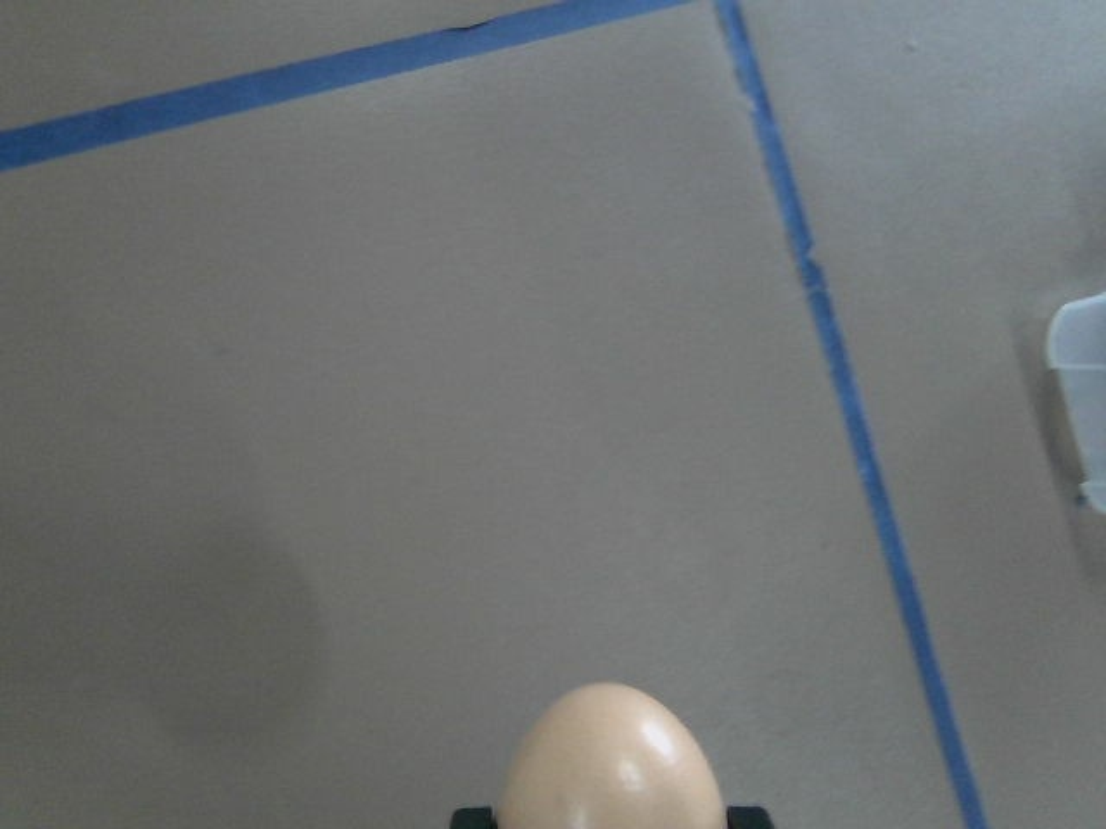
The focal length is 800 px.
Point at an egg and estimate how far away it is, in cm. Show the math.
Position in the image: (609, 760)
Endpoints: (515, 756), (704, 756)
Apparent size = 704 - 515 = 189 px
True size ≈ 3.7 cm
Depth = focal length * true size / apparent size = 800 * 3.7 / 189 = 15.7 cm
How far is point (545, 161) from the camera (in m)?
0.265
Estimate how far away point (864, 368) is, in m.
0.309
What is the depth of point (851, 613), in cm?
30.4
